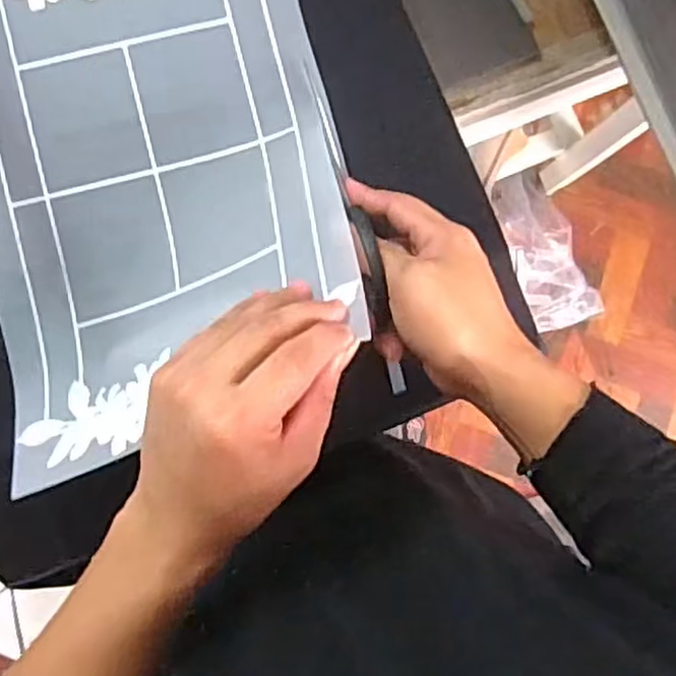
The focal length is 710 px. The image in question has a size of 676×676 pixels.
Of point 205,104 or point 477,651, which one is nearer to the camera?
point 477,651

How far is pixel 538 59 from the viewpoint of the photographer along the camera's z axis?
0.612m

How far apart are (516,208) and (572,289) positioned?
199 millimetres

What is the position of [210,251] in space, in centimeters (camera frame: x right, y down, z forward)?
(-8.5, -5.7, 46.2)

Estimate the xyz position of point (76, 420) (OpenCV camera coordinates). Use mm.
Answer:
(-163, 51, 429)

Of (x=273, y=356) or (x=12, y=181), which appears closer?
(x=273, y=356)

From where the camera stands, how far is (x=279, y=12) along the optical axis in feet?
1.630

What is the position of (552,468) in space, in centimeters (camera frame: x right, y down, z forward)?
(11.1, 6.8, 38.1)

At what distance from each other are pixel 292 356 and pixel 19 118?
0.295 metres

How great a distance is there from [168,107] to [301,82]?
0.093m

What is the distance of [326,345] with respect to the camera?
339mm

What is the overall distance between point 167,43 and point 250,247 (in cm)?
16.1

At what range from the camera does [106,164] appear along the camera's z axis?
18.79 inches

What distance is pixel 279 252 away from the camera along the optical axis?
16.86 inches

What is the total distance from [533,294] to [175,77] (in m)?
1.064

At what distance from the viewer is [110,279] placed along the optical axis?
0.468 m

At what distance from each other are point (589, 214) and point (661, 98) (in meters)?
0.983

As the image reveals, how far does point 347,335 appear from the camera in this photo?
35.4 centimetres

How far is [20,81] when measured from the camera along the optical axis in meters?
0.474

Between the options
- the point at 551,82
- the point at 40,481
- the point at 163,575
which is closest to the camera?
the point at 163,575

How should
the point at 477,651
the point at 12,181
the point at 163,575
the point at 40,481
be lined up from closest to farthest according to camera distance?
the point at 477,651 → the point at 163,575 → the point at 40,481 → the point at 12,181

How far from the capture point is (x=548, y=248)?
4.643 ft

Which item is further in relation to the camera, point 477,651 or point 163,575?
point 163,575
